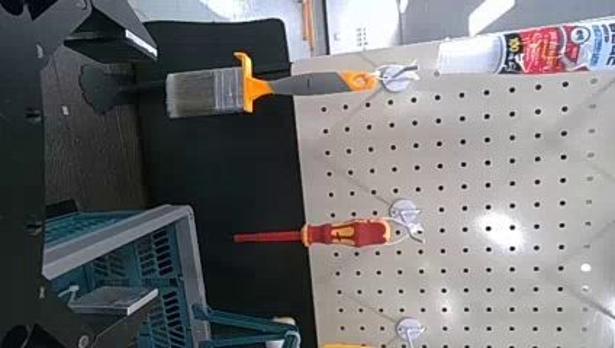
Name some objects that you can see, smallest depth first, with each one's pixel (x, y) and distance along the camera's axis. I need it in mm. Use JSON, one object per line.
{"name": "red screwdriver", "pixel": [358, 232], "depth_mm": 350}
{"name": "teal plastic crate", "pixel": [153, 260], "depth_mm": 367}
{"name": "white pegboard", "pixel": [511, 179], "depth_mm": 396}
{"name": "metal pegboard hook", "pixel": [393, 77], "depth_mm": 396}
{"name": "metal pegboard hook", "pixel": [403, 212], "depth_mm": 420}
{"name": "metal pegboard hook", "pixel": [409, 329], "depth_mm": 448}

